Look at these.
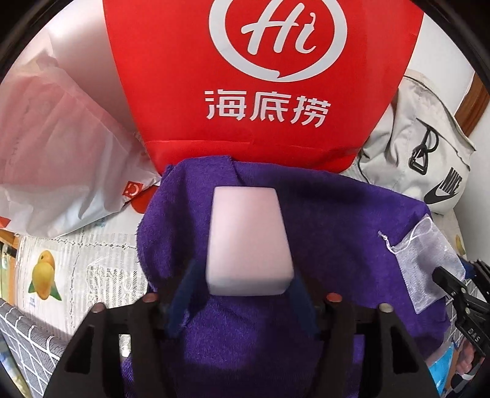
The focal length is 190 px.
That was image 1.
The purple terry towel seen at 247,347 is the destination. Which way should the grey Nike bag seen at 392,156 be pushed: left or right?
Left.
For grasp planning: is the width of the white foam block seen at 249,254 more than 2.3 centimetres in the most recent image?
Yes.
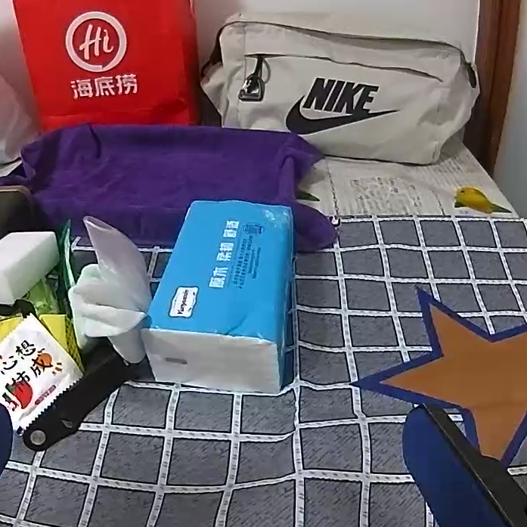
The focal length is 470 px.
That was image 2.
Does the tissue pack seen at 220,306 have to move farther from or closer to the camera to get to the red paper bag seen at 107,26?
Farther.
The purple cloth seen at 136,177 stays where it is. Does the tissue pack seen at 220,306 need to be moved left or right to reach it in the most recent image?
Left.
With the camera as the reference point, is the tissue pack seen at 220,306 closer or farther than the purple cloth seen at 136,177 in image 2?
Closer.
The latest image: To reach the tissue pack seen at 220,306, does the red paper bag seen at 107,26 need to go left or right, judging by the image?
Right.
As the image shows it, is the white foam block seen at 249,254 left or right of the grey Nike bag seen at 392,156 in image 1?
Left.
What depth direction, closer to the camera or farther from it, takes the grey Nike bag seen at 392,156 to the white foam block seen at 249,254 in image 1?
Closer.
